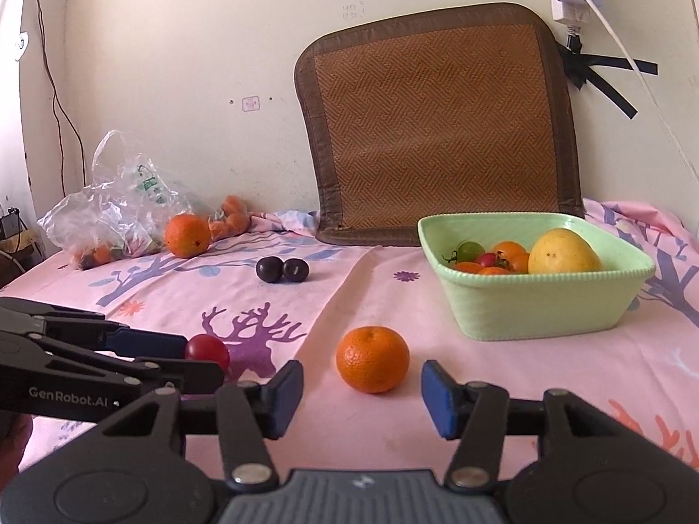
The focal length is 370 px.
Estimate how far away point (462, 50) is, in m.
0.414
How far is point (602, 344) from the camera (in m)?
0.213
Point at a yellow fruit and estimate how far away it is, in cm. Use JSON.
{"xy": [560, 250], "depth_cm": 23.0}
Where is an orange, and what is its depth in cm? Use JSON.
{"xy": [373, 357], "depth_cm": 19.4}
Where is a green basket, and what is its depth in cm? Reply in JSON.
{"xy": [516, 306], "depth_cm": 21.4}
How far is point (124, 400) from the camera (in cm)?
12.2
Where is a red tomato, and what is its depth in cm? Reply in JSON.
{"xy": [202, 348], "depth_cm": 20.6}
